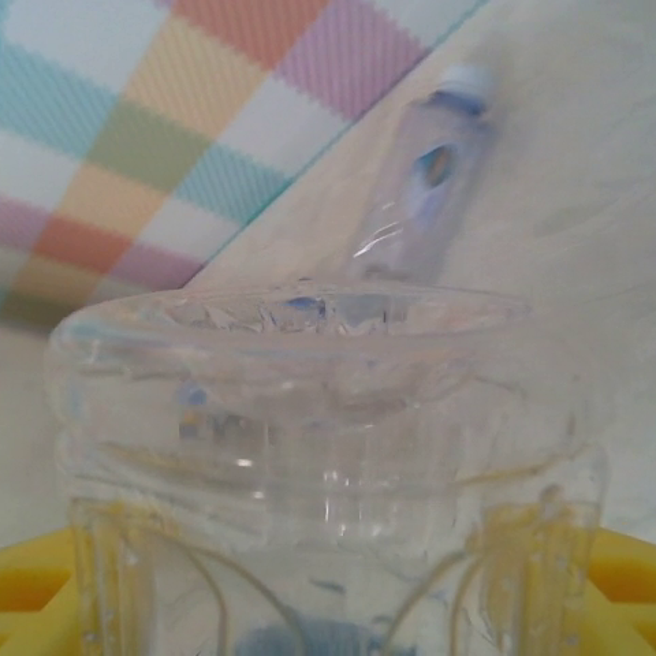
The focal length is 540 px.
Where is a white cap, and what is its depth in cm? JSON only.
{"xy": [472, 82], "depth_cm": 30.9}
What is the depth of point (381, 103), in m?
0.437
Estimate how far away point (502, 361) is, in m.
0.300
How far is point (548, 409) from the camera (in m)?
0.275
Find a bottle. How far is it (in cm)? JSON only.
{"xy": [427, 178], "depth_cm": 37.2}
